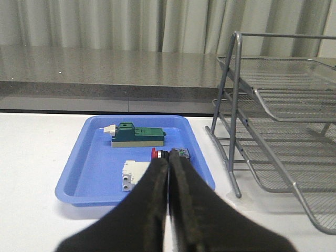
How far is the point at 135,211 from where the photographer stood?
0.07m

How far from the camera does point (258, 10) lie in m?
1.26

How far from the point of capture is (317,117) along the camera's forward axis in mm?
402

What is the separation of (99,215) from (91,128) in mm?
281

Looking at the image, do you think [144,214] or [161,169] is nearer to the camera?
[144,214]

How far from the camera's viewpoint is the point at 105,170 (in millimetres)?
506

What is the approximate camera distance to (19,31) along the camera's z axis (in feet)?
4.13

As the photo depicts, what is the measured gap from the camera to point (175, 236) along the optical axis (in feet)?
0.30

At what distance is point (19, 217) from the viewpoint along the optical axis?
39.3 centimetres

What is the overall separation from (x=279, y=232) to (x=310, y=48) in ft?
4.02

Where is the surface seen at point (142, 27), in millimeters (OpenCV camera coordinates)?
(-128, -428, 1273)

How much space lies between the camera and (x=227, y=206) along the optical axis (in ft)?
0.25

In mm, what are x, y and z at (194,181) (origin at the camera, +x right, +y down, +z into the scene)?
(9, 24, 92)

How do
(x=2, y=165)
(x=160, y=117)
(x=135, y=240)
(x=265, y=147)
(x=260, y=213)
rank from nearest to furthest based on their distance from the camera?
(x=135, y=240)
(x=265, y=147)
(x=260, y=213)
(x=2, y=165)
(x=160, y=117)

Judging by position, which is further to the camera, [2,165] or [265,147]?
[2,165]

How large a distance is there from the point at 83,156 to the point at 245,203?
1.068 feet

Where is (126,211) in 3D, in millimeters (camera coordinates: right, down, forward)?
(-12, 28, 73)

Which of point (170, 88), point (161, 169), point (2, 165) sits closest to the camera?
point (161, 169)

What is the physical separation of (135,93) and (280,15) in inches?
38.04

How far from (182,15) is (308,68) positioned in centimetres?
74.4

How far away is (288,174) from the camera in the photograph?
308mm

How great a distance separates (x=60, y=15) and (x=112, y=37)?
0.25 m

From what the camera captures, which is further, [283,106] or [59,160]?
[59,160]
